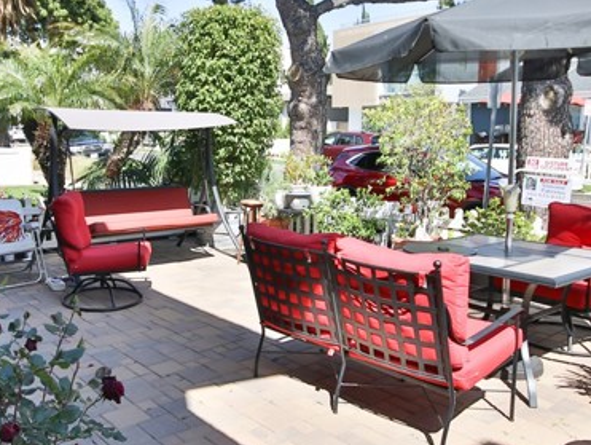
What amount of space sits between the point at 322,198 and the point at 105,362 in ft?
11.0

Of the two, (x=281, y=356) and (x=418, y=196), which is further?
(x=418, y=196)

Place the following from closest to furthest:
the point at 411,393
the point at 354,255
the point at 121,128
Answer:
the point at 354,255
the point at 411,393
the point at 121,128

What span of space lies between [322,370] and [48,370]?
2493mm

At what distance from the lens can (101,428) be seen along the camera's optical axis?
57.5 inches

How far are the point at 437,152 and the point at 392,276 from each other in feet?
12.0

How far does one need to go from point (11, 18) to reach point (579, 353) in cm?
931

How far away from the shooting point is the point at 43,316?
185 inches

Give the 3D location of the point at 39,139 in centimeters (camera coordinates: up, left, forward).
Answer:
(131, 407, 851)

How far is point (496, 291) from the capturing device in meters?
4.77

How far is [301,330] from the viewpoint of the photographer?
3360 mm

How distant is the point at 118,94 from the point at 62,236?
4.35m

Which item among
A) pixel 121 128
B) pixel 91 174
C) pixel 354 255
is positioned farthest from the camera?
pixel 91 174

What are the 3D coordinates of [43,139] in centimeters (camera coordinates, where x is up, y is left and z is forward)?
(130, 395, 842)

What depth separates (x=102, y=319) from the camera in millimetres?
4678

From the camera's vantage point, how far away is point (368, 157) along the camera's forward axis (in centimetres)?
1022

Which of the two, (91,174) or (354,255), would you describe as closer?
(354,255)

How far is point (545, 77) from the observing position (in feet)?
18.7

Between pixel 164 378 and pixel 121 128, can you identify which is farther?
pixel 121 128

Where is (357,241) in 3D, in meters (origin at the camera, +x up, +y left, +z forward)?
(-0.10, -0.32, 3.06)

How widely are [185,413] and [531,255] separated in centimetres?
244

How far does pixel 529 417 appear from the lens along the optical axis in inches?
129

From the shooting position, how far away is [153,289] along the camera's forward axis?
18.4ft
